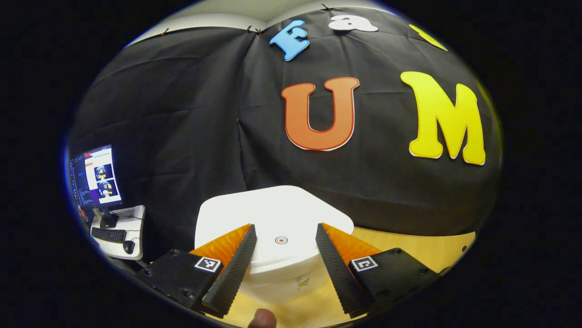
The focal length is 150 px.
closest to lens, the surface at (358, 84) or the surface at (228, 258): the surface at (228, 258)
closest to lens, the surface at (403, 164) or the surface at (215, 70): the surface at (403, 164)
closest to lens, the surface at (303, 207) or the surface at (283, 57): the surface at (303, 207)
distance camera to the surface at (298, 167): 55 cm
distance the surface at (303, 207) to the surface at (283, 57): 73 cm
